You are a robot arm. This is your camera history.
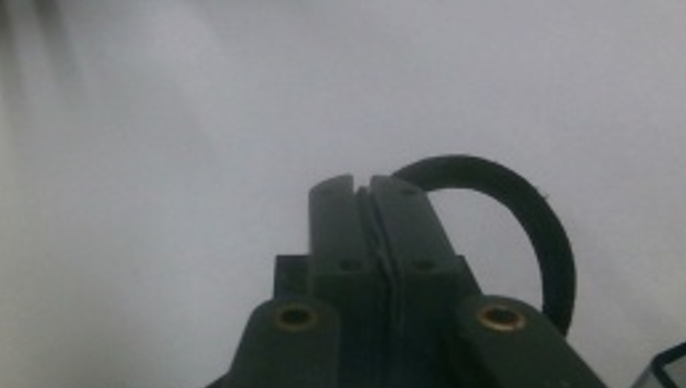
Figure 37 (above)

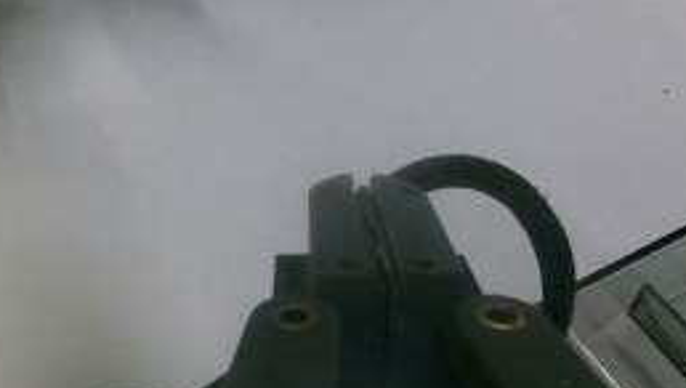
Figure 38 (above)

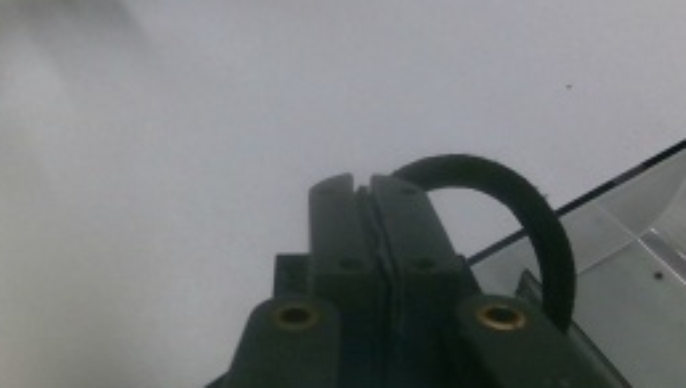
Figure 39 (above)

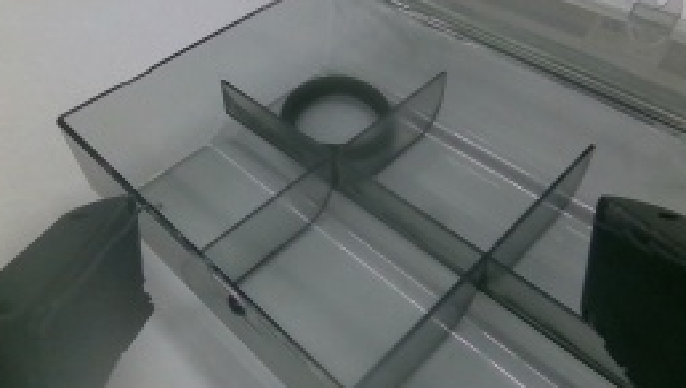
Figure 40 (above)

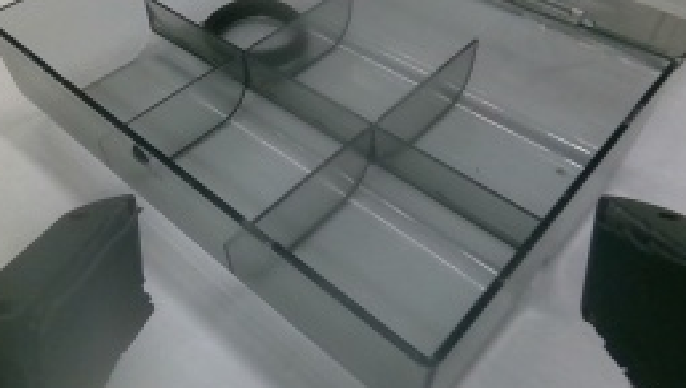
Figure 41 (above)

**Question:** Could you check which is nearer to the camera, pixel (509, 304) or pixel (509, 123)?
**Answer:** pixel (509, 304)

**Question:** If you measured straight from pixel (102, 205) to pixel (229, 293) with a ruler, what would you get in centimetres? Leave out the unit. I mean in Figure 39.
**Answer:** 6.9

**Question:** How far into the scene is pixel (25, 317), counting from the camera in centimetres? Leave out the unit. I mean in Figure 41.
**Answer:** 6.1

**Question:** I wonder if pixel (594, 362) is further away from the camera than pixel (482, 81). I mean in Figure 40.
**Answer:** No.

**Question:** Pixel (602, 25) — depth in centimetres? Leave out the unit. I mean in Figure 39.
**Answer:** 25.4

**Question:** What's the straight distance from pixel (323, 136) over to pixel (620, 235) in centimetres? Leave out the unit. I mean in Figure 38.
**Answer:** 11.1

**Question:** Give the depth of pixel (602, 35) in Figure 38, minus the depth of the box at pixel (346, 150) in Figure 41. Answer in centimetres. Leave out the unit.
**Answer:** 7.9

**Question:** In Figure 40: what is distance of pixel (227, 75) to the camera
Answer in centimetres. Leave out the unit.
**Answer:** 21.6

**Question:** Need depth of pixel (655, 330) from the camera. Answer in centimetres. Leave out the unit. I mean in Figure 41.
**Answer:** 8.3

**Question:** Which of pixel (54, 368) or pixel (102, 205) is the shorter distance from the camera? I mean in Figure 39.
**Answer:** pixel (54, 368)

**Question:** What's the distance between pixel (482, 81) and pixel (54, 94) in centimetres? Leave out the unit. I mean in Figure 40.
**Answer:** 18.7

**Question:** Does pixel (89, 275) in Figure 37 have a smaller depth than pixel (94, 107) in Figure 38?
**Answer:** Yes.

